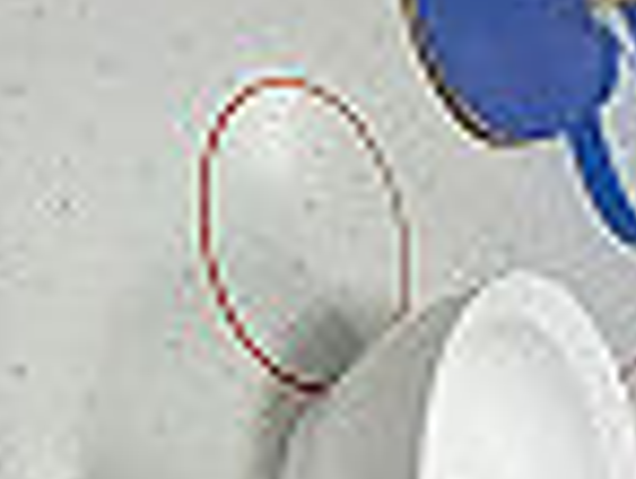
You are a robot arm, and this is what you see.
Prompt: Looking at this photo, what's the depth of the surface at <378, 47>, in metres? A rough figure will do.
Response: 0.39 metres.

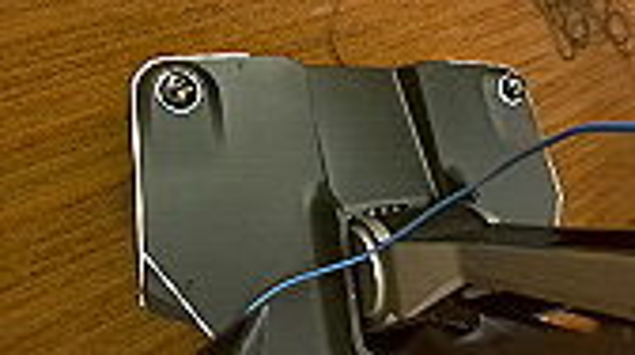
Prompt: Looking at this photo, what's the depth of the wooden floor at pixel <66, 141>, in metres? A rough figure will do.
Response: 0.62 metres.

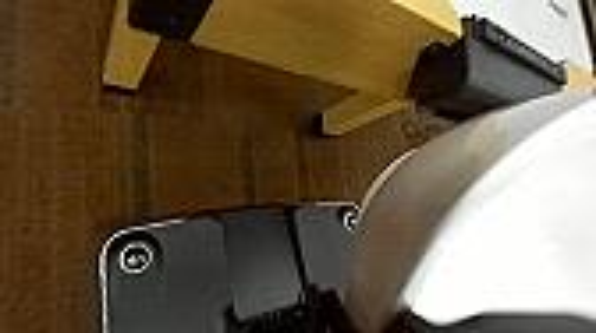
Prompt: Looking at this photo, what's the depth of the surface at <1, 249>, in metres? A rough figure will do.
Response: 0.71 metres.

